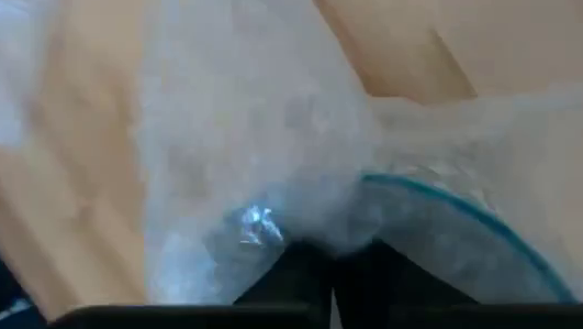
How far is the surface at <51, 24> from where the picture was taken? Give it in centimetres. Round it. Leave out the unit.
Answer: 23
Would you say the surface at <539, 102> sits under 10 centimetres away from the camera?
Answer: Nope.
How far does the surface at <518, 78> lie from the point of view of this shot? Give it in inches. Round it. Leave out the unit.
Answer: 6
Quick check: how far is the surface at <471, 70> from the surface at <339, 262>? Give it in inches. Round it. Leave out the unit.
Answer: 4
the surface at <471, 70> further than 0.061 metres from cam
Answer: Yep.
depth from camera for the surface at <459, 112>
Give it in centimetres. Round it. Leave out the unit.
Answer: 15
